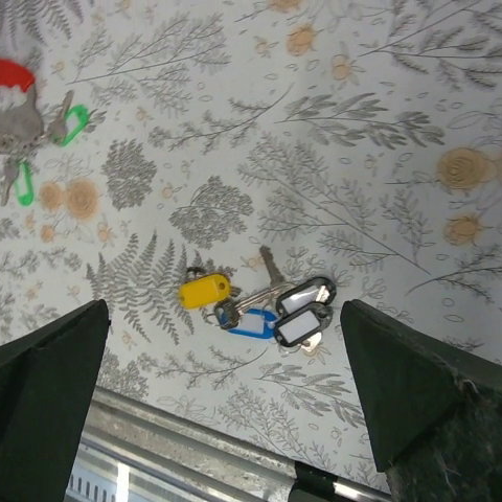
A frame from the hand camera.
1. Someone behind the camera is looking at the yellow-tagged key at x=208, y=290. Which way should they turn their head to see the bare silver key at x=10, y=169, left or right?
left
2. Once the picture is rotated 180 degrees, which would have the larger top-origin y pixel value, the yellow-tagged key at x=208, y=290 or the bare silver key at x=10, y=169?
the bare silver key
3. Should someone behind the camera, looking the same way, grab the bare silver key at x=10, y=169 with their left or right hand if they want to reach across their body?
right
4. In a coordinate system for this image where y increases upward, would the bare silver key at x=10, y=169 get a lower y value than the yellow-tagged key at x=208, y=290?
no
